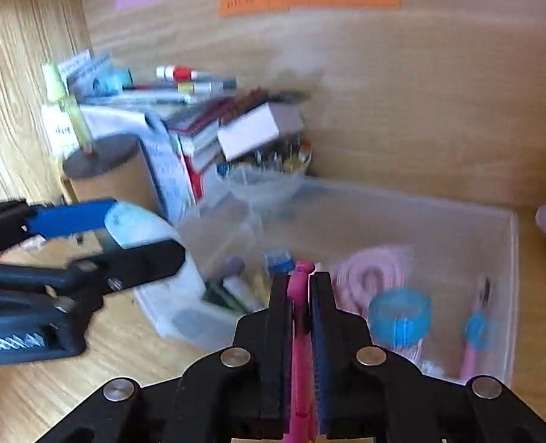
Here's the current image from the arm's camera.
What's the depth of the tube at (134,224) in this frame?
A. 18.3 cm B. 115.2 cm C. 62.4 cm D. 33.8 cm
A.
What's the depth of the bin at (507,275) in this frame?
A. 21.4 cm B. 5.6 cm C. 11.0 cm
A.
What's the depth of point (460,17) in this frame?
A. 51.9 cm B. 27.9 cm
B.
